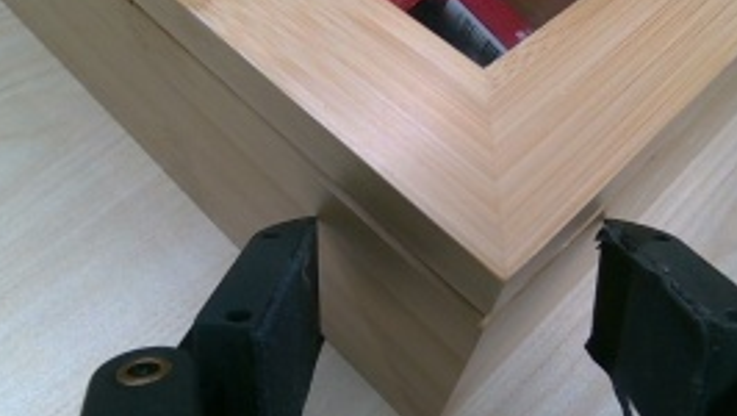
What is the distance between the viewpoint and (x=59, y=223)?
17.2cm

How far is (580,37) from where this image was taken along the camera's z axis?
8.0 cm

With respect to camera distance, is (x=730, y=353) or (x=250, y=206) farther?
(x=250, y=206)

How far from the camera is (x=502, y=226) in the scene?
0.221 feet

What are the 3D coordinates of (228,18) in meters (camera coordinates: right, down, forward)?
(-0.018, -0.025, 0.082)

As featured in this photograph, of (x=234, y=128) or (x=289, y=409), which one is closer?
(x=289, y=409)

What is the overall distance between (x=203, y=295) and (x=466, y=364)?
0.311 feet

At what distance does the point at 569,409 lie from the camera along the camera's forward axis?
145mm

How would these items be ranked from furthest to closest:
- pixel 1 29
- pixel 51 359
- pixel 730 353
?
pixel 1 29, pixel 51 359, pixel 730 353

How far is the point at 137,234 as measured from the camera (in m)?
0.17

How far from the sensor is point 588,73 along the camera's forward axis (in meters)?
0.08

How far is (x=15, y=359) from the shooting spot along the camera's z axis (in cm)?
15.1

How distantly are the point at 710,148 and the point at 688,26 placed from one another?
0.410 ft

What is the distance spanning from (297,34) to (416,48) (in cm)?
1.6

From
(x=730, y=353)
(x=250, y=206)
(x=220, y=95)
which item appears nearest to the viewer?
(x=730, y=353)

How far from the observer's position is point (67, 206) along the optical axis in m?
0.17

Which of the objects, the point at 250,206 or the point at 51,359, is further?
the point at 51,359

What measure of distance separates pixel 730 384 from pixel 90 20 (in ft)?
0.45

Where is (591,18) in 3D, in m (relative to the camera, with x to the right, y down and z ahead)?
(0.031, -0.026, 0.082)

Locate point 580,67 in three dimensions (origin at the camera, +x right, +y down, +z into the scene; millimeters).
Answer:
(28, -18, 78)

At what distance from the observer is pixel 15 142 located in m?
0.19

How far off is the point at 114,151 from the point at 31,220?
0.098 feet

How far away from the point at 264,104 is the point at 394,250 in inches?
1.04
